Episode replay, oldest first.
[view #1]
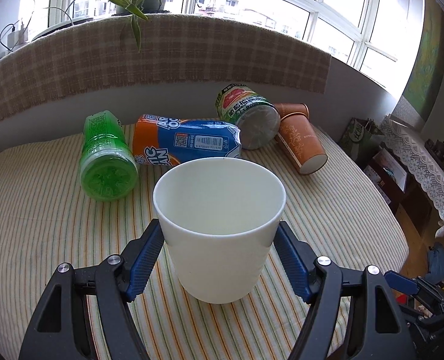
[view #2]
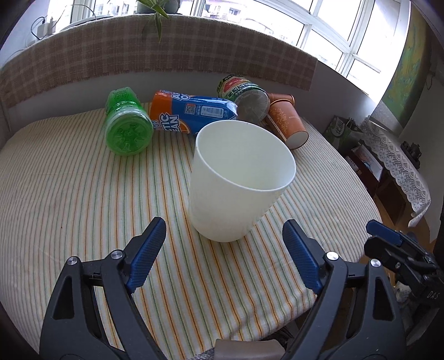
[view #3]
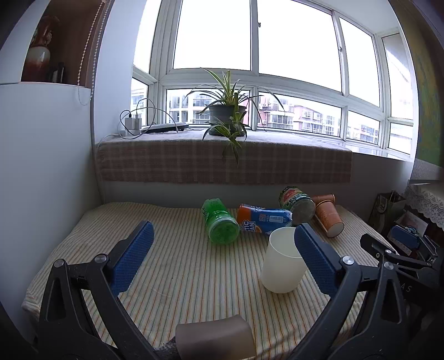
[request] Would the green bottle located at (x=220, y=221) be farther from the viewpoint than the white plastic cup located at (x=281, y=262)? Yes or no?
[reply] Yes.
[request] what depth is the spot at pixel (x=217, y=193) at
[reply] ~52.6 cm.
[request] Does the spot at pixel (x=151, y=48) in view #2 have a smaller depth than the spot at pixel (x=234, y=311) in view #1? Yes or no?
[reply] No.
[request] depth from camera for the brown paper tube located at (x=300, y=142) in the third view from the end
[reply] ~25.3 cm.
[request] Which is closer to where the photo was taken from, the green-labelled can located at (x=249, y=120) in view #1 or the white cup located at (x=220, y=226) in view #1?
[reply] The white cup.
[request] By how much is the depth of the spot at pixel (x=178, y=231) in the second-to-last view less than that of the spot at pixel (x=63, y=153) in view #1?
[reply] 5.6 cm.
